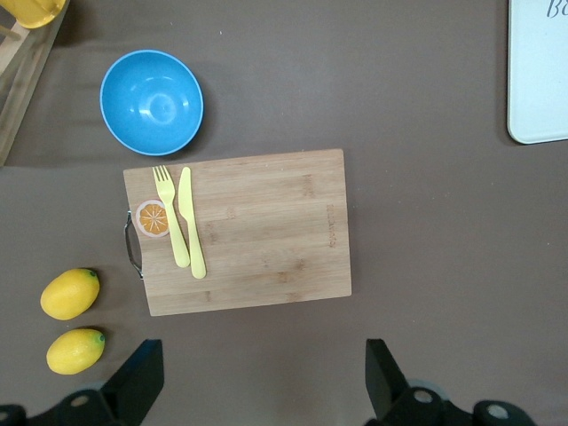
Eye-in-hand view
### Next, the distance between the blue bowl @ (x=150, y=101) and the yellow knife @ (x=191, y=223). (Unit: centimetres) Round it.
I get 18 cm.

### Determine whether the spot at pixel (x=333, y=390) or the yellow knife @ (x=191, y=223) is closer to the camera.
The yellow knife @ (x=191, y=223), I think.

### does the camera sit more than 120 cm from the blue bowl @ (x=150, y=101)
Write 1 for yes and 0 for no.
0

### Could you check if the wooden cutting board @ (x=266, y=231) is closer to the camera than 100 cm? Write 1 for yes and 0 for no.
1

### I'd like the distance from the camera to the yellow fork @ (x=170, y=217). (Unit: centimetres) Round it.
Roughly 52 cm from the viewpoint.

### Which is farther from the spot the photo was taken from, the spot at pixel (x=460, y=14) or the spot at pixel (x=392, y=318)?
Probably the spot at pixel (x=392, y=318).

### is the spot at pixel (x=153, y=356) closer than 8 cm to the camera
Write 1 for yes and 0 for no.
0

